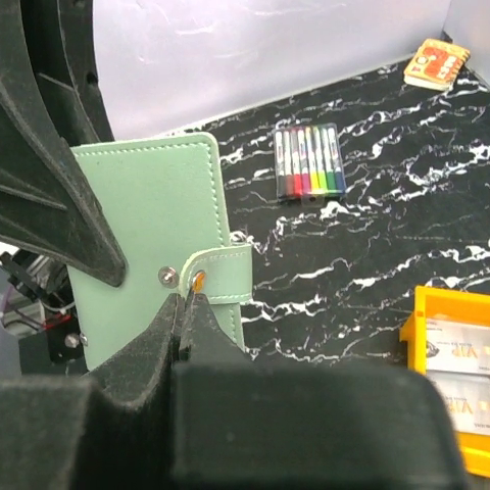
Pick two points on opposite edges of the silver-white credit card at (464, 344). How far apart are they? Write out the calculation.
Real span: about 5.8 cm
Edges: (462, 373), (466, 324)
Apparent span = sqrt((466 - 462)^2 + (373 - 324)^2) = 49 px
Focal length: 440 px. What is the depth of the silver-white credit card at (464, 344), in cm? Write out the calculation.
Depth = focal length * real span / apparent span = 440 * 5.8 / 49 = 52.1 cm
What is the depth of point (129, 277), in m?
0.18
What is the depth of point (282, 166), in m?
0.70
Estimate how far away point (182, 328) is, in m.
0.11
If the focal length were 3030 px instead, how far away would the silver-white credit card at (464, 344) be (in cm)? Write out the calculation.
Depth = focal length * real span / apparent span = 3030 * 5.8 / 49 = 358.7 cm
